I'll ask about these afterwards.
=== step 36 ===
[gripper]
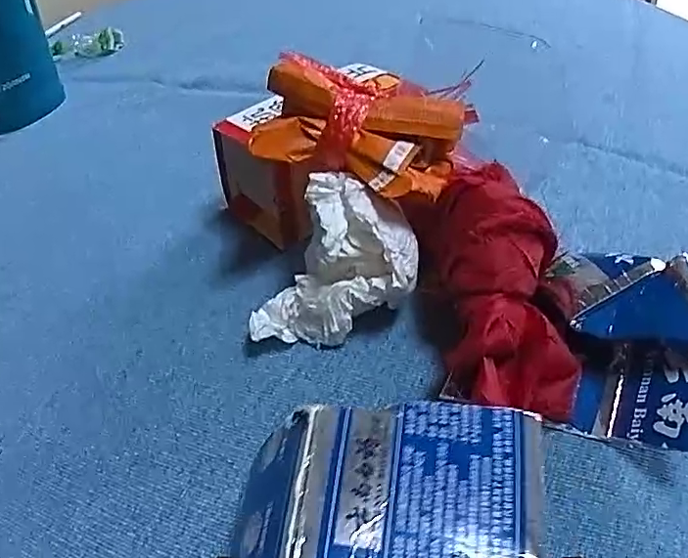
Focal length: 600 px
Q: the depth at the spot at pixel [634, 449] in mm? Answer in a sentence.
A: The depth is 163 mm.
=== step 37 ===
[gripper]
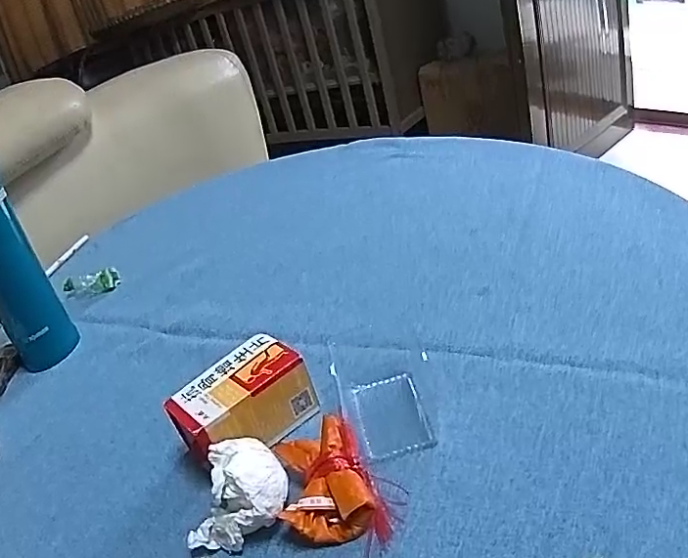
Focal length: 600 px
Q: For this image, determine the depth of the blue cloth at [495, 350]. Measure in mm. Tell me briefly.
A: Roughly 385 mm from the viewpoint.
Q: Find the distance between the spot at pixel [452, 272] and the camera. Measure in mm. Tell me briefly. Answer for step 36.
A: Somewhere near 185 mm.
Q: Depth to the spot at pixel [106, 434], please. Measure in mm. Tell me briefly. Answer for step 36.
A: 184 mm from the camera.
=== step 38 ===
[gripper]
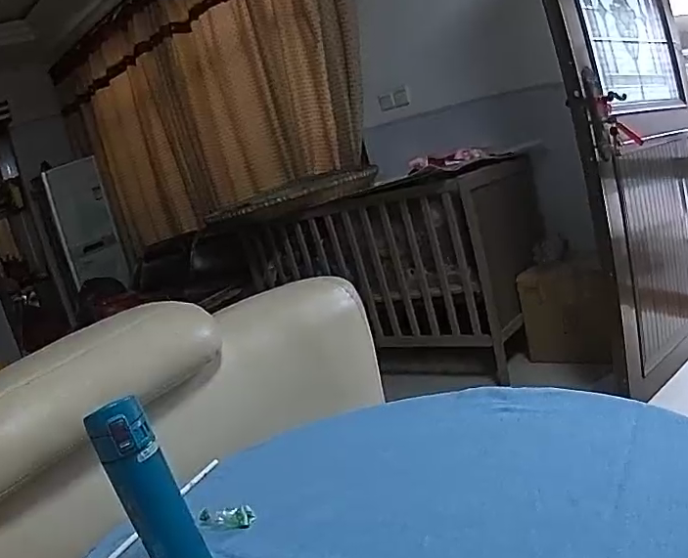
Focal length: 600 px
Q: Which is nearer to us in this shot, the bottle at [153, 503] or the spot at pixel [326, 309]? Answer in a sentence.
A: The bottle at [153, 503] is closer.
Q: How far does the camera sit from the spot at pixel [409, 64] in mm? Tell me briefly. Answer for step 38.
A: Around 2839 mm.
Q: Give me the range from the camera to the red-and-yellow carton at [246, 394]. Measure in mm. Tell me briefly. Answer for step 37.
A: Roughly 335 mm from the viewpoint.
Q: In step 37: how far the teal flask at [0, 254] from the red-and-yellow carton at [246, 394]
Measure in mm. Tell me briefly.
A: About 298 mm apart.
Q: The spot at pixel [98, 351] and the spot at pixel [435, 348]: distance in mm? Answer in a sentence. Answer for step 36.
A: My estimate is 123 mm.
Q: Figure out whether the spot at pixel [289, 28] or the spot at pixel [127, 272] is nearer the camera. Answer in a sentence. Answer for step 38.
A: The spot at pixel [289, 28] is nearer.
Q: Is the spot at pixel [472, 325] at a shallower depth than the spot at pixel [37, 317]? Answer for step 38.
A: yes
